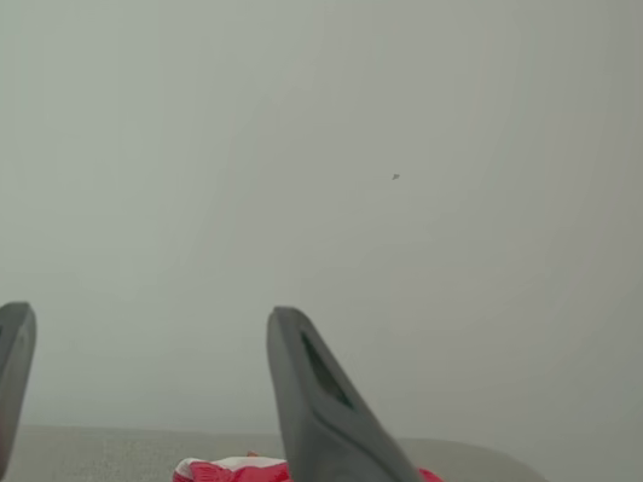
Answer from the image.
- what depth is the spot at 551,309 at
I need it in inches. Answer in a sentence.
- The spot at 551,309 lies at roughly 26.2 inches from the camera.
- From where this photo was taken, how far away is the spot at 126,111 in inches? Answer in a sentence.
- The photo places the spot at 126,111 at a depth of 20.6 inches.
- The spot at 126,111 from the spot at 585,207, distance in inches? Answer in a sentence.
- The distance separating the spot at 126,111 and the spot at 585,207 is roughly 17.3 inches.
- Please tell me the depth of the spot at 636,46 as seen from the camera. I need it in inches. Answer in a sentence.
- The depth of the spot at 636,46 is 24.1 inches.
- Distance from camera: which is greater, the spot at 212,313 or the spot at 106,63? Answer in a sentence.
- From the camera's viewpoint, the farther of the spot at 212,313 and the spot at 106,63 is the spot at 212,313.
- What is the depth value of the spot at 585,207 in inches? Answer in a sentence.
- In this image, the depth of the spot at 585,207 is roughly 25.3 inches.
